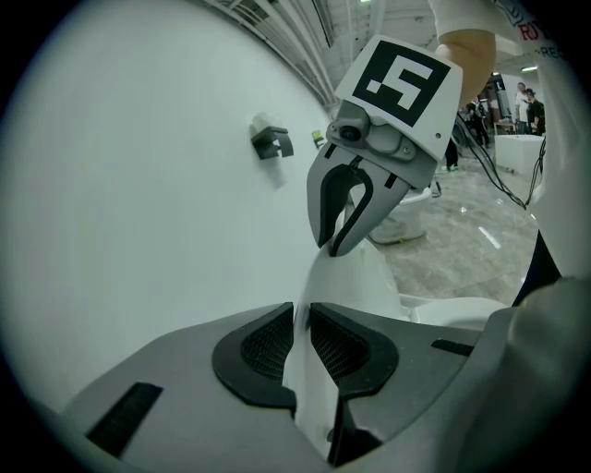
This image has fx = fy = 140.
- point (393, 158) camera range: 0.094 m.
- camera range gap point (415, 269) over point (343, 130): 0.718 m.
- farthest of point (318, 202) and point (377, 125): Point (318, 202).
- closest between point (199, 223) and point (263, 150): Point (199, 223).
- real distance point (343, 130) to point (199, 223): 0.335 m.
